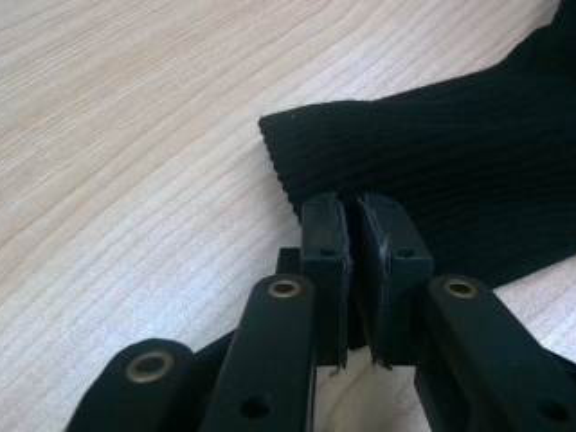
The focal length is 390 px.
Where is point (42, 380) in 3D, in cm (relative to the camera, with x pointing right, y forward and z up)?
(-7.0, 11.5, -4.7)

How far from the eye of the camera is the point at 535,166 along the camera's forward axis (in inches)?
4.45

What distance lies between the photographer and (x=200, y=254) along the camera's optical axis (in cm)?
12.6

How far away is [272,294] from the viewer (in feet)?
0.227

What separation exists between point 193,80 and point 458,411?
0.472ft

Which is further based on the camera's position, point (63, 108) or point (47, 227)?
point (63, 108)

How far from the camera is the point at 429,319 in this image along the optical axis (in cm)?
6.7

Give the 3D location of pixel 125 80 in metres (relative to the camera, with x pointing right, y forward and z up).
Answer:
(-0.065, 0.161, 0.055)

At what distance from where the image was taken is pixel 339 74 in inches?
5.91

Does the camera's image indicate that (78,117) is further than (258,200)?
Yes

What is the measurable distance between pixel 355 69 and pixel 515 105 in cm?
5.9

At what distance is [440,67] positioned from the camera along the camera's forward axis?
5.76 inches

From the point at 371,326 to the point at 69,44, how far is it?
17.5cm

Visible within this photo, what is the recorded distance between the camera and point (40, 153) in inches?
5.90

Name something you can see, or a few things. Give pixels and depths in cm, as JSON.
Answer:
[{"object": "sock", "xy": [492, 171], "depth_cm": 10.8}]

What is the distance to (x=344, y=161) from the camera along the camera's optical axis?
110 millimetres

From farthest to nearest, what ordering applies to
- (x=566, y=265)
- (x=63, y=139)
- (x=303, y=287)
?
(x=63, y=139)
(x=566, y=265)
(x=303, y=287)

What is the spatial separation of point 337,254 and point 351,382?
49 millimetres
